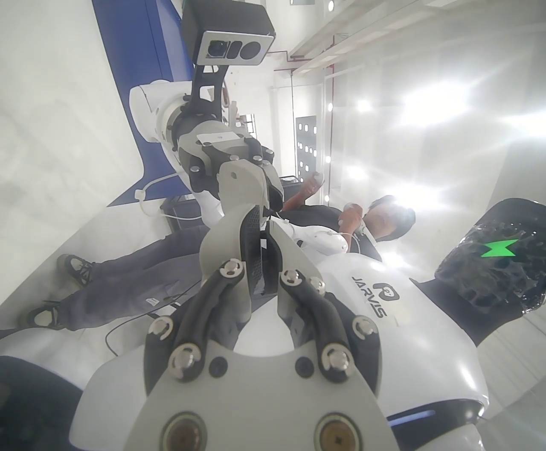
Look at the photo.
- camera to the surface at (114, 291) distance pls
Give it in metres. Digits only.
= 0.86
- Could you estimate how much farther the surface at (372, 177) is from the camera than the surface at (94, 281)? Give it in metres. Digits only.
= 4.47
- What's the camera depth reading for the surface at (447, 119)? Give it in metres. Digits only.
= 3.62
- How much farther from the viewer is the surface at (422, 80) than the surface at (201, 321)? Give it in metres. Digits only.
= 3.84
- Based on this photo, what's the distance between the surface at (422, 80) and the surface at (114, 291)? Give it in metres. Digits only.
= 5.92
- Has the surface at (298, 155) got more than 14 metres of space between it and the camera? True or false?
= False.
